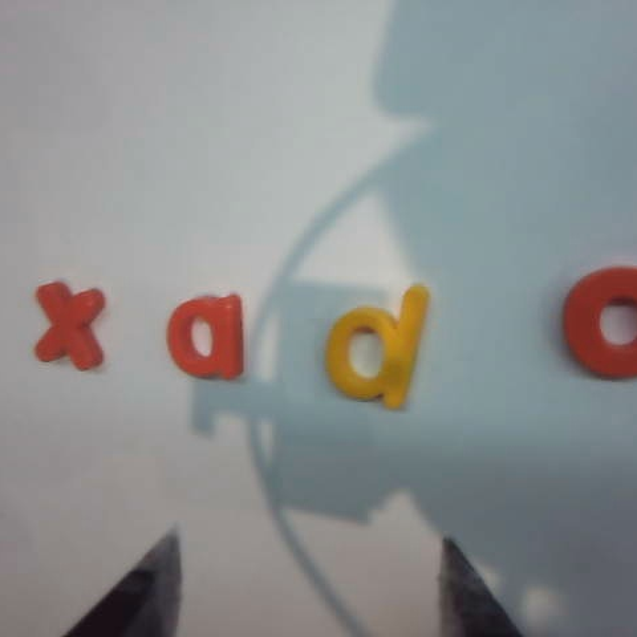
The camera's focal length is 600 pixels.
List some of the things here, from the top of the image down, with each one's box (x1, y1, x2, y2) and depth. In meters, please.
- red letter: [35, 281, 105, 370], 0.177 m
- yellow letter: [326, 285, 430, 409], 0.147 m
- red letter: [167, 295, 243, 380], 0.160 m

